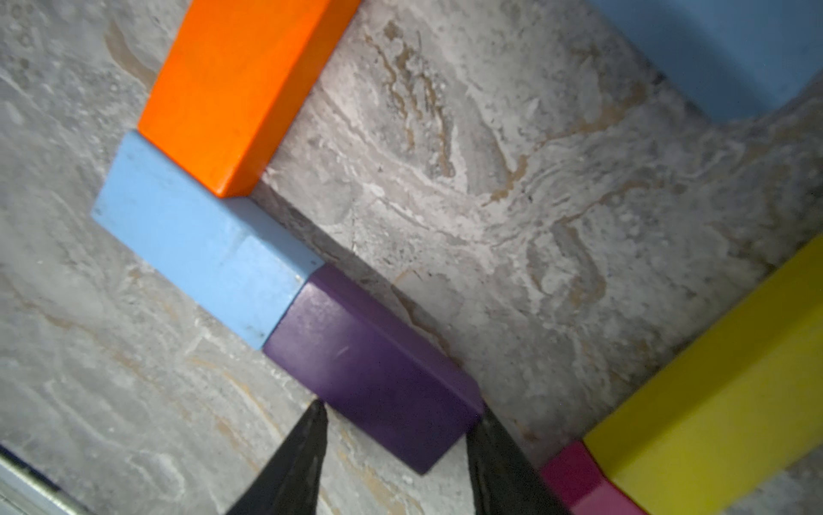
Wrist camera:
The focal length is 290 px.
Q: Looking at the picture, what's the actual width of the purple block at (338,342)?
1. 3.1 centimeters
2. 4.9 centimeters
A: 1
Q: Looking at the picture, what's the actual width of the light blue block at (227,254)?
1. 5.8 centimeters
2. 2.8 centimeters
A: 2
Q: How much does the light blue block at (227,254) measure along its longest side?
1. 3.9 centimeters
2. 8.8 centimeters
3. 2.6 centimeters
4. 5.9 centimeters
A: 4
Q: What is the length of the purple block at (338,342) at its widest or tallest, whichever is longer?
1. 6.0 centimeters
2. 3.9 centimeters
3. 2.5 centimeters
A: 1
